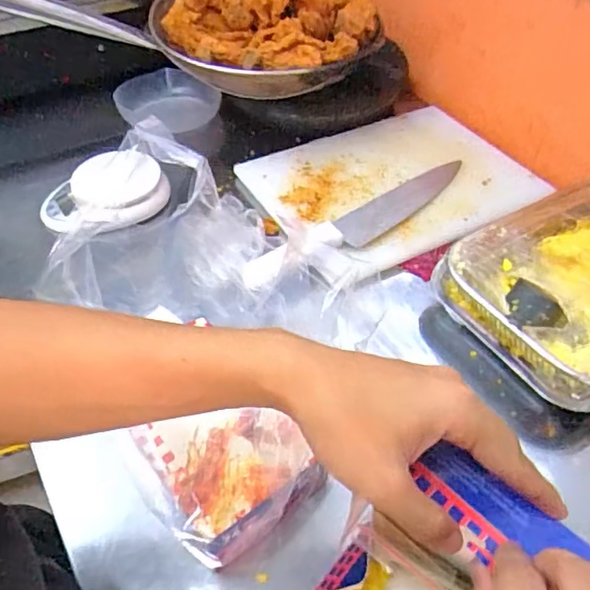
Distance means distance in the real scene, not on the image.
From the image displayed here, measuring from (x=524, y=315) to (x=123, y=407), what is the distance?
41.2 centimetres

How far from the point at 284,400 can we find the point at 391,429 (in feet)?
0.178

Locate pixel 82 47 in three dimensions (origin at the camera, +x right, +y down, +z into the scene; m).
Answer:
(-0.303, -0.353, 0.786)

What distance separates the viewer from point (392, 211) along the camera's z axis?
0.670 m

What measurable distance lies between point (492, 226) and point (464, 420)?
14.63 inches

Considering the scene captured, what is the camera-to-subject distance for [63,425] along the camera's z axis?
0.293 meters

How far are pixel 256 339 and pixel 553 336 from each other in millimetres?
334

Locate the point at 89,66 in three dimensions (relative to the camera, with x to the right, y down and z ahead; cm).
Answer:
(-30.2, -33.6, 81.1)

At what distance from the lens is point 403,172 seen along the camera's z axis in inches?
28.85

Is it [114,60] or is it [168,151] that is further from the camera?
[114,60]

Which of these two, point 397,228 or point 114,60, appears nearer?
point 397,228

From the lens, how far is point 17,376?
0.279m

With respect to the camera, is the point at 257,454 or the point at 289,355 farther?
the point at 257,454

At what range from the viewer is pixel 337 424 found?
0.267 m

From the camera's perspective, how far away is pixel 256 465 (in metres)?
0.412

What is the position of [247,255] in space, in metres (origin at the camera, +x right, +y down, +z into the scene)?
(-0.051, -0.043, 0.599)

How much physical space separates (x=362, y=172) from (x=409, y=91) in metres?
0.195

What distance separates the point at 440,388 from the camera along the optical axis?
0.272m

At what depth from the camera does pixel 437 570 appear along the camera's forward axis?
0.364 metres

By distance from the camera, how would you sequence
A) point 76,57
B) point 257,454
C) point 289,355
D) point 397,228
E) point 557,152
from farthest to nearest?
1. point 76,57
2. point 557,152
3. point 397,228
4. point 257,454
5. point 289,355

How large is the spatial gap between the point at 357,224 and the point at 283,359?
1.303ft

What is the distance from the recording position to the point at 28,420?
286 mm

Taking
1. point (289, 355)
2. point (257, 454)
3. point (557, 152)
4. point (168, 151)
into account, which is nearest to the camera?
point (289, 355)
